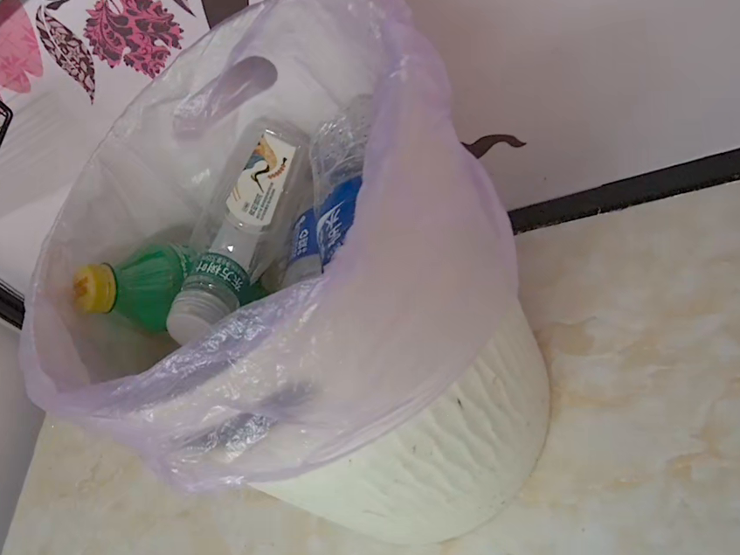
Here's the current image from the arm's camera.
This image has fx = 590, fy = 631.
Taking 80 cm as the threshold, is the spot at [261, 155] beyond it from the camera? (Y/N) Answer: N
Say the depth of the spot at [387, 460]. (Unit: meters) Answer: Roughly 0.33 m
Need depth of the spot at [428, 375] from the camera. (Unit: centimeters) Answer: Roughly 26 cm
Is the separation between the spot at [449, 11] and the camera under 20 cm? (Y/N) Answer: N
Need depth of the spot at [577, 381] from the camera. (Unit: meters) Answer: Roughly 0.49 m
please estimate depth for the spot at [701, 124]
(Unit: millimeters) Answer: Roughly 542 mm
